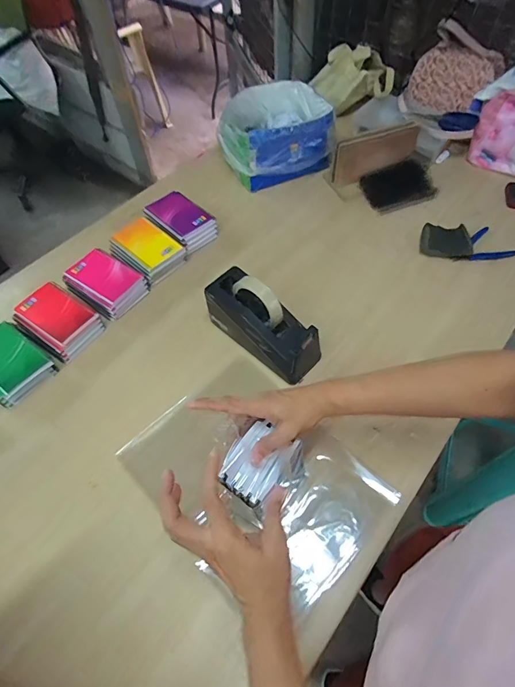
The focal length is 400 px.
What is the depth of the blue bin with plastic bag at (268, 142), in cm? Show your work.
Endpoints: (217, 135), (333, 135)
Real span ≈ 27.3 cm
Span in the image = 333 − 217 = 116 px
Depth = focal length × real span ÷ span in the image = 400 × 27.3 ÷ 116 = 94.1 cm
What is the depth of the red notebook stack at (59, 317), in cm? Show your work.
Endpoints: (29, 294), (89, 343)
Real span ≈ 13.7 cm
Span in the image = √((89 − 29)² + (343 − 294)²) = 77 px
Depth = focal length × real span ÷ span in the image = 400 × 13.7 ÷ 77 = 71.2 cm
